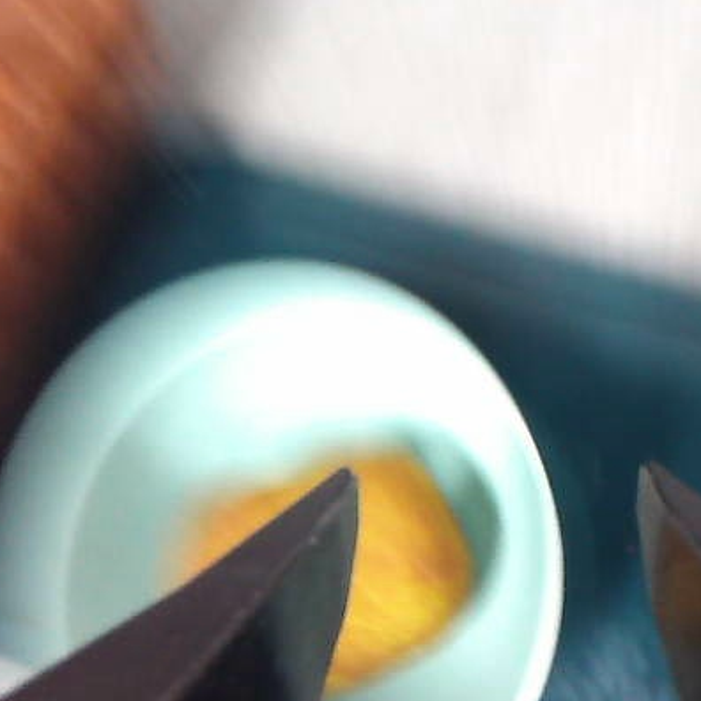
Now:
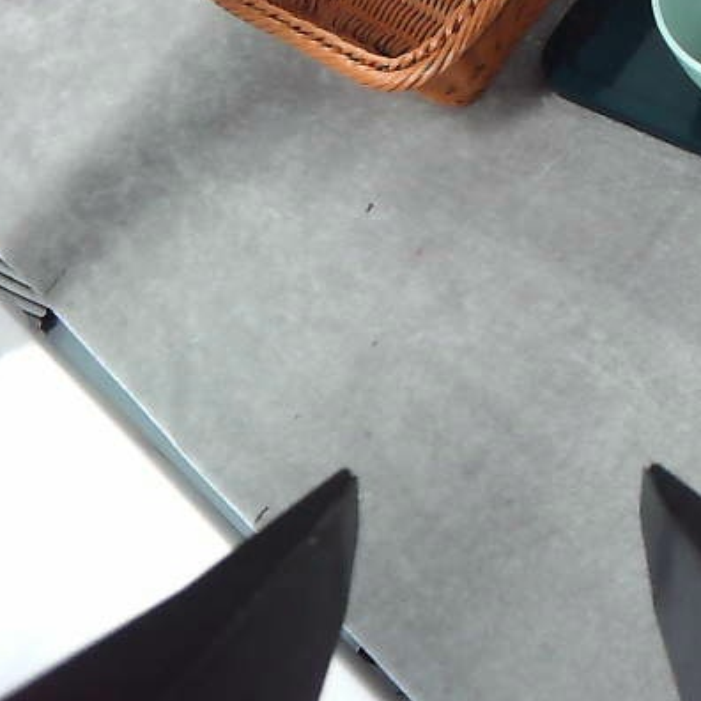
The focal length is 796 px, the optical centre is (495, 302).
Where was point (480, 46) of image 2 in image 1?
out of view
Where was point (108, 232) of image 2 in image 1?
out of view
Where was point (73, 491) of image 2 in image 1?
out of view
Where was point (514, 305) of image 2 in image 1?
out of view
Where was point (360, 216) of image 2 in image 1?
out of view
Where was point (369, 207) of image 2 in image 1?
out of view
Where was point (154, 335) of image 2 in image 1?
out of view
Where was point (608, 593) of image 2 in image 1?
out of view
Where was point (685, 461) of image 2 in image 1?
out of view
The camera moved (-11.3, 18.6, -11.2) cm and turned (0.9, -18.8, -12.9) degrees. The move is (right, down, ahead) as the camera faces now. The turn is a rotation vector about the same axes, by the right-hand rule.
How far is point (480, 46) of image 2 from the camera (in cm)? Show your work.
In image 1: out of view, so can't triangulate
Estimated depth ≈ 37.9 cm
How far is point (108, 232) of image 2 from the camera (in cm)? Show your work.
In image 1: out of view, so can't triangulate
Estimated depth ≈ 47.6 cm
